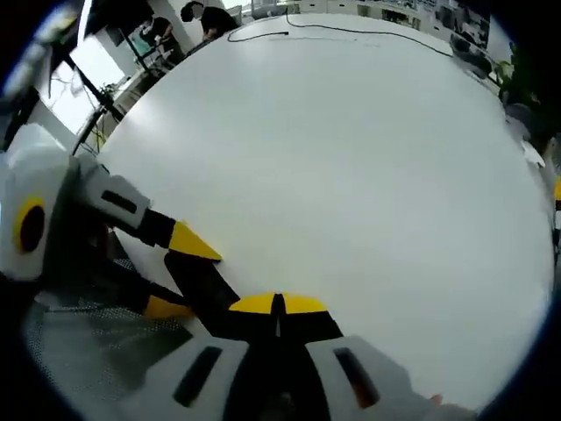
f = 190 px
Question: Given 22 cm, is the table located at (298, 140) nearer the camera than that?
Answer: Yep.

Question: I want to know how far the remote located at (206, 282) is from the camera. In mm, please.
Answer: Around 137 mm.

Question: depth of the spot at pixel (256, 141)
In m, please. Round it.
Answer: Around 0.18 m.

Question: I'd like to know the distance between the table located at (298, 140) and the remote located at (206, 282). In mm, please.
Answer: Around 153 mm.

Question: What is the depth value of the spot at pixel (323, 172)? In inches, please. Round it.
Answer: Around 6 in.

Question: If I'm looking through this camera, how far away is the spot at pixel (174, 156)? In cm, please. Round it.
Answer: Around 21 cm.

